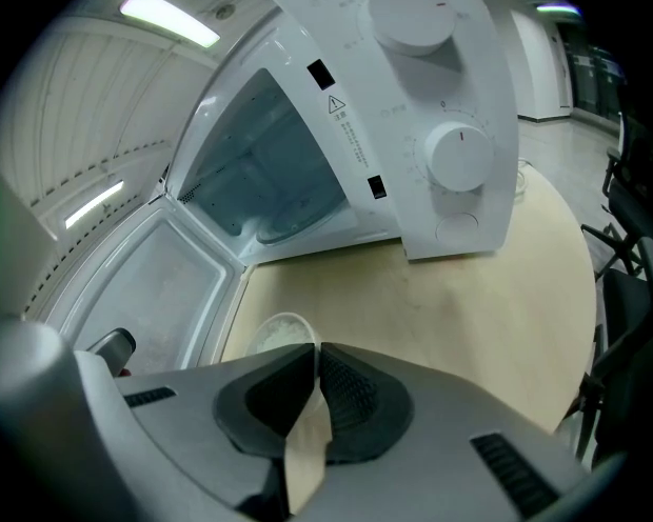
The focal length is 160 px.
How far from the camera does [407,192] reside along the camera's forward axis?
0.340 feet

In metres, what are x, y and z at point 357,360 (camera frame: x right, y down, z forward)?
(0.018, 0.055, 0.080)

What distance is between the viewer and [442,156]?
6.8 centimetres

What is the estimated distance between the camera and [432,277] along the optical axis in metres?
0.149

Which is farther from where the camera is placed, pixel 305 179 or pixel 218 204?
pixel 305 179

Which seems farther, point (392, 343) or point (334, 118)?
point (392, 343)

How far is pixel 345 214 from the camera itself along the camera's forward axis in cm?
21.2

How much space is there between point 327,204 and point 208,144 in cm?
19.2

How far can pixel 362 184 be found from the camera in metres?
0.140

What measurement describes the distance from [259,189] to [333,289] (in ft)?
1.262

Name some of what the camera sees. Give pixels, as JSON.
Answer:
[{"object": "bowl", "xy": [277, 330]}]

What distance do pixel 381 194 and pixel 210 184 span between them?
1.183ft

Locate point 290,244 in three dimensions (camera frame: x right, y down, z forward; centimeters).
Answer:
(-6.0, -2.7, 25.6)

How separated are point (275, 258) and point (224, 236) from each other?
0.442ft

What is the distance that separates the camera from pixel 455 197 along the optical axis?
88mm

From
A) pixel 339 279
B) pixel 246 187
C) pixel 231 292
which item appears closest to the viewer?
pixel 339 279

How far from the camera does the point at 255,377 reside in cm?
5.9

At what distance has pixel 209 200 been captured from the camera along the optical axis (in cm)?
28.5
